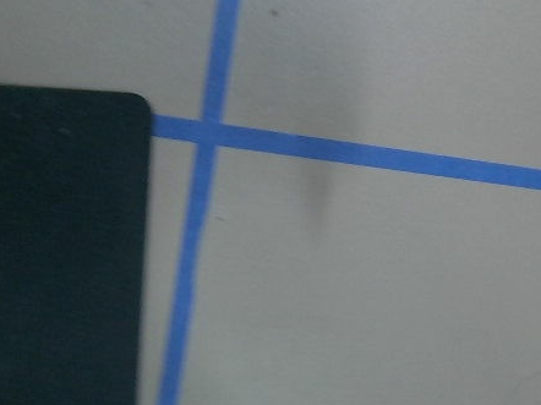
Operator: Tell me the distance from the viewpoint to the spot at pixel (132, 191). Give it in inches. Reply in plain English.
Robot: Roughly 10.2 in from the viewpoint.
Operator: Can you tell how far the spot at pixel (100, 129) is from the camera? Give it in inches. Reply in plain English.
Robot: Approximately 10.1 in.
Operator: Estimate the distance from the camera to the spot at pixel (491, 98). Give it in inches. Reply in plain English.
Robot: Around 10.9 in.
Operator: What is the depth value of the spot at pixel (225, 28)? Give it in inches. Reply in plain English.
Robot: Around 10.2 in.
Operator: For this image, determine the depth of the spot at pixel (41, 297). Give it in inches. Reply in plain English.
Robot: The camera is 10.2 in from the spot at pixel (41, 297).
